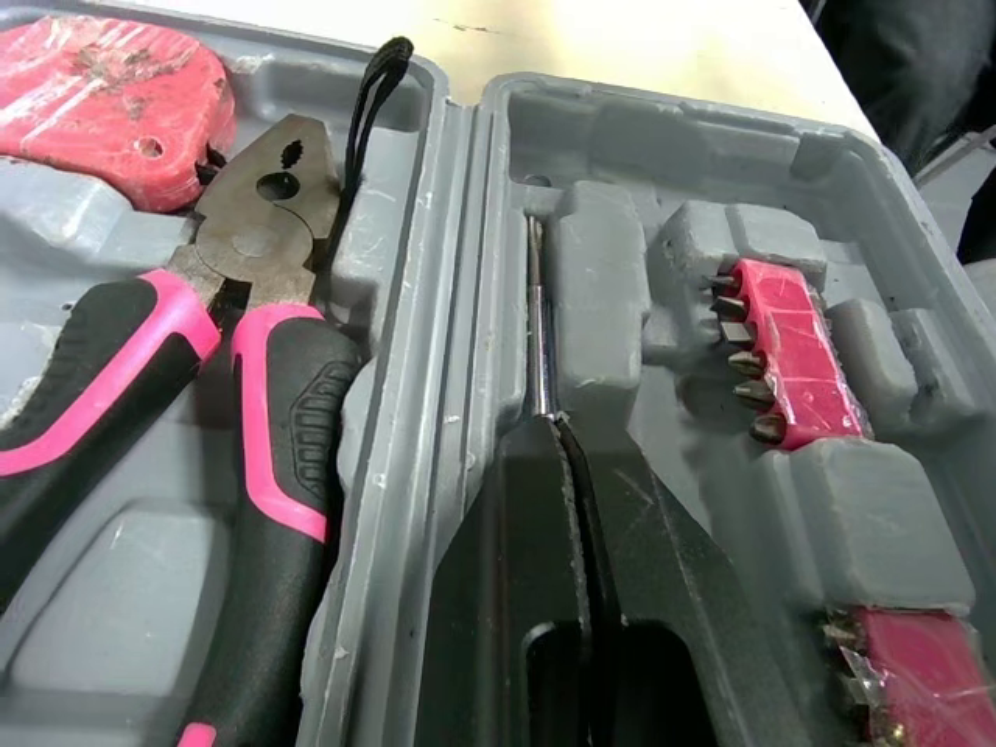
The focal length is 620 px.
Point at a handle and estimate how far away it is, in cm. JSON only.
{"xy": [296, 364], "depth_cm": 10.4}
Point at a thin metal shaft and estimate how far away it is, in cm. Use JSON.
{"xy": [540, 397], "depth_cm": 11.5}
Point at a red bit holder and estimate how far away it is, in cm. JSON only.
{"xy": [803, 377], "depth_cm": 12.0}
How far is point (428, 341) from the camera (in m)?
0.112
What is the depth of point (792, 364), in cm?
12.1
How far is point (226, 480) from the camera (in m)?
0.100
